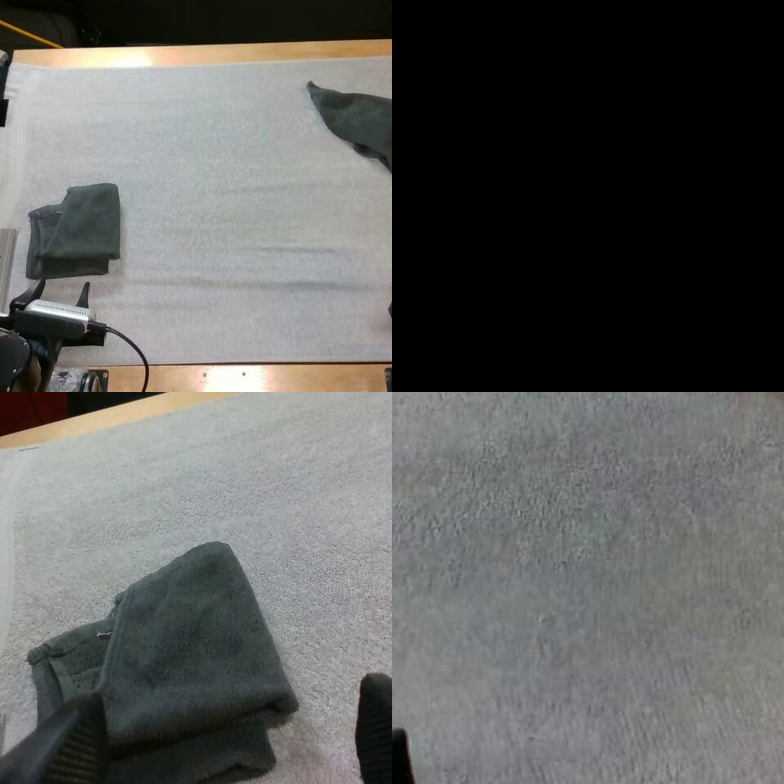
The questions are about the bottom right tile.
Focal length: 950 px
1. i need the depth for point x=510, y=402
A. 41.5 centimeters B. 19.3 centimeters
A. 41.5 centimeters
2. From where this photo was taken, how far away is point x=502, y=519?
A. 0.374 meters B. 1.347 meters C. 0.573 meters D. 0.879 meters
A. 0.374 meters
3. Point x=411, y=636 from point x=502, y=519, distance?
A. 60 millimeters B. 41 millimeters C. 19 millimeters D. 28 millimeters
A. 60 millimeters
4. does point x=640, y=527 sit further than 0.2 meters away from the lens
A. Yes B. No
A. Yes
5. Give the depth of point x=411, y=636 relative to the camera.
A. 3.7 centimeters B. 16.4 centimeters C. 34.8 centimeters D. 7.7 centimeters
C. 34.8 centimeters
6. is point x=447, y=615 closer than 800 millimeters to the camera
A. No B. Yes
B. Yes
